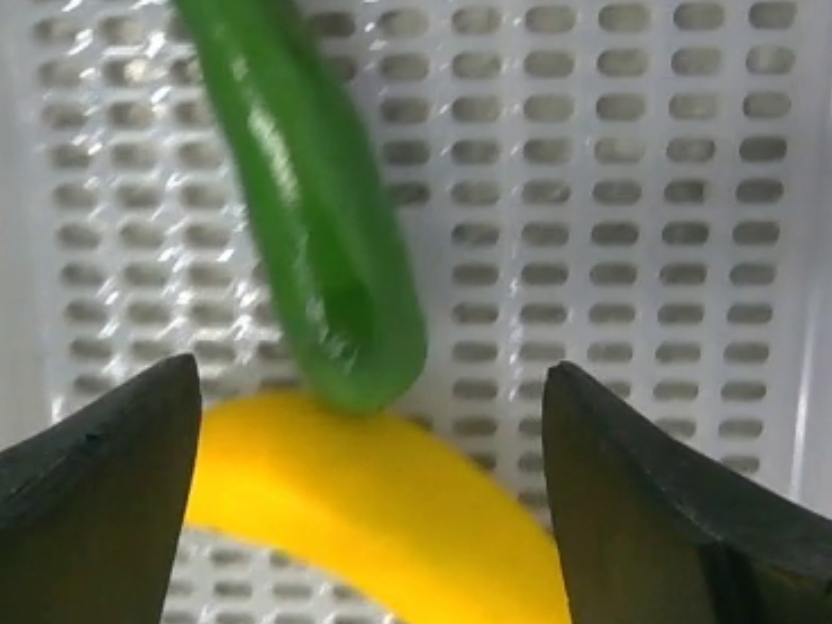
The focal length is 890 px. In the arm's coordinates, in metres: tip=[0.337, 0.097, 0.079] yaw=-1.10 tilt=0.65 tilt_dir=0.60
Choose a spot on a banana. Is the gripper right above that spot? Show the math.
Banana: pixel (413, 527)
Going straight down, the gripper lands at: (387, 324)
Gap right in the image ≈ 0.006 m
Gap up in the image ≈ -0.043 m
Image right, in the arm's axes = (cos(yaw), sin(yaw)) = (cos(-1.10), sin(-1.10)) = (0.454, -0.891)
Image up, in the arm's axes = (-sin(yaw), cos(yaw)) = (0.891, 0.454)
Move = gap right × image right + gap up × image up = 0.006 × (0.454, -0.891) + (-0.043) × (0.891, 0.454) = (-0.036, -0.025) m
Target = tip + move = (0.337, 0.097) + (-0.036, -0.025) = (0.301, 0.072) m
Length of the move = √((-0.036)² + (-0.025)²) = 0.044 m
Lined up (within 0.02 m)? 0.044 ≥ 0.02, so no
